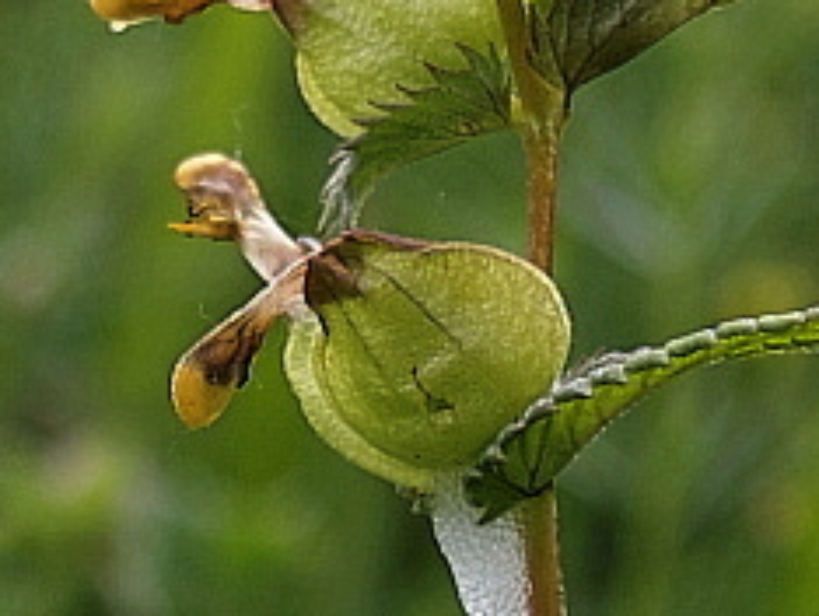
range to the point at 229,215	0.222 m.
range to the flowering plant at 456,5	0.210 m.
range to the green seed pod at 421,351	0.204 m.
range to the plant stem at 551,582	0.200 m.
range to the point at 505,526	0.209 m.
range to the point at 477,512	0.207 m.
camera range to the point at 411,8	0.210 m.
